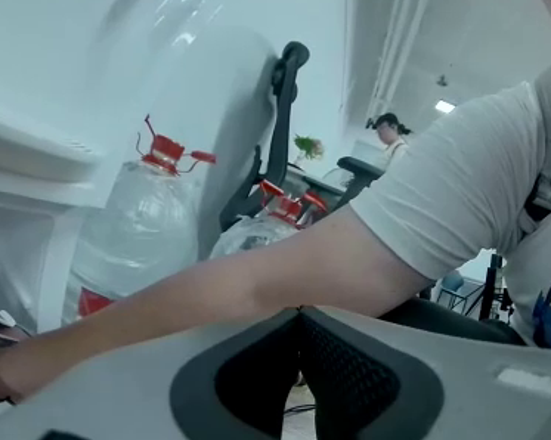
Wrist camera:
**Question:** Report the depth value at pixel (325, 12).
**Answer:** That's 1065 millimetres.

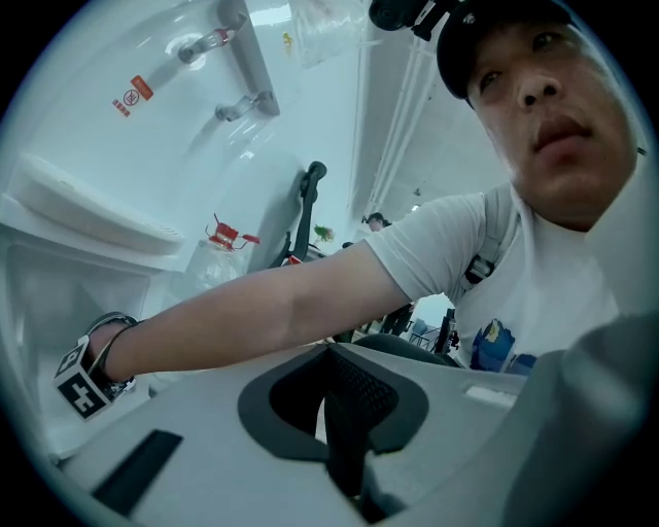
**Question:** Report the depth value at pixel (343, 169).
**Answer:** That's 1760 millimetres.

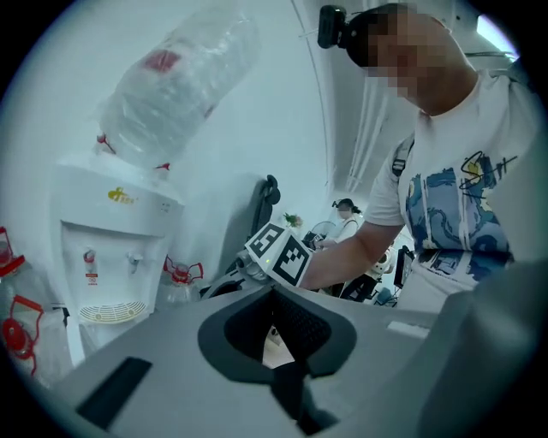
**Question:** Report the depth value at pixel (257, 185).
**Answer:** That's 949 millimetres.

